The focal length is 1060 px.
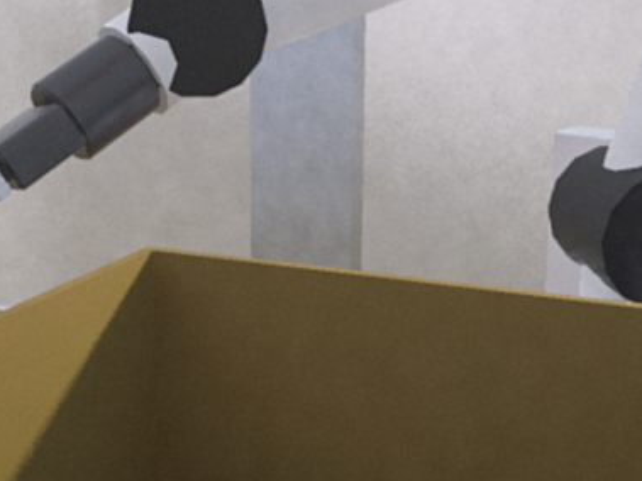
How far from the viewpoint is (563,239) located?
87.1 cm

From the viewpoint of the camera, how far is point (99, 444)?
469mm

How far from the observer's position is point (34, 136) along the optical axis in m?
0.765

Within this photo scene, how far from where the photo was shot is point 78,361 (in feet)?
1.468

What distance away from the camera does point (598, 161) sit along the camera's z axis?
2.791 ft
